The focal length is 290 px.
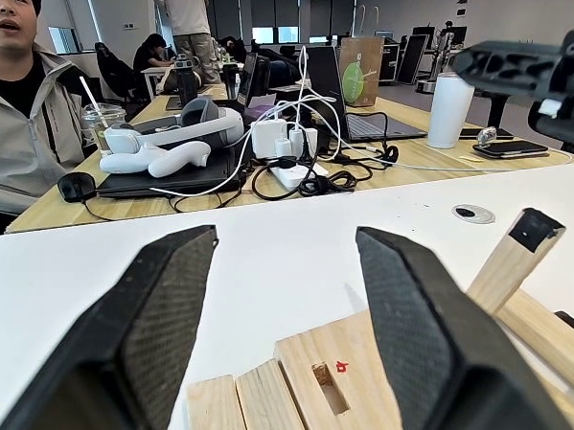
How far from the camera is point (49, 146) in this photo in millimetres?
859

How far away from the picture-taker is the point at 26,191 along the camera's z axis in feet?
2.736

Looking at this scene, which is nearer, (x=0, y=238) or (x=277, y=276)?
(x=277, y=276)

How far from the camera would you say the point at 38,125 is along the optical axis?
0.833 metres

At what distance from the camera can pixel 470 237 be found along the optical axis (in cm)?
40.2

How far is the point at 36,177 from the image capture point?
84.5 cm

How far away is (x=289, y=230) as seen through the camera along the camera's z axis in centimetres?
43.0

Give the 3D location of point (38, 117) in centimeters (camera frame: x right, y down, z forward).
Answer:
(-70.7, -27.7, 83.3)

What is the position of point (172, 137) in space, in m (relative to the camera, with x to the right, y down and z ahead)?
(-0.232, -0.156, 0.594)

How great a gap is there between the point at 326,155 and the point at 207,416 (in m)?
0.623

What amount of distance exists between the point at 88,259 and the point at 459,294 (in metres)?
0.435

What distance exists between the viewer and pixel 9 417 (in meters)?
0.040

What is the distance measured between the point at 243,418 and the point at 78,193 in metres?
0.512

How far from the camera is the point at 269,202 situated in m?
0.505

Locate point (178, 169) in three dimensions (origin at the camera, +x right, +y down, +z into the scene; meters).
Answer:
(-0.214, -0.089, 0.577)

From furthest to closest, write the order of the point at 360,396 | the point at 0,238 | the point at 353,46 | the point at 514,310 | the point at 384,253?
the point at 353,46
the point at 0,238
the point at 514,310
the point at 360,396
the point at 384,253

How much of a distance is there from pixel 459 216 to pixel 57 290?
1.792 feet

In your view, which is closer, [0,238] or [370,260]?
[370,260]

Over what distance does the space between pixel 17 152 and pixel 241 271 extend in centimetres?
85.6

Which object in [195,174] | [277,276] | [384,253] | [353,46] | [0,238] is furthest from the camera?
[353,46]

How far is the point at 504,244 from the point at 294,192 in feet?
1.191

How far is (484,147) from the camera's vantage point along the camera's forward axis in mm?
710

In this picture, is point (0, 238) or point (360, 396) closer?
point (360, 396)
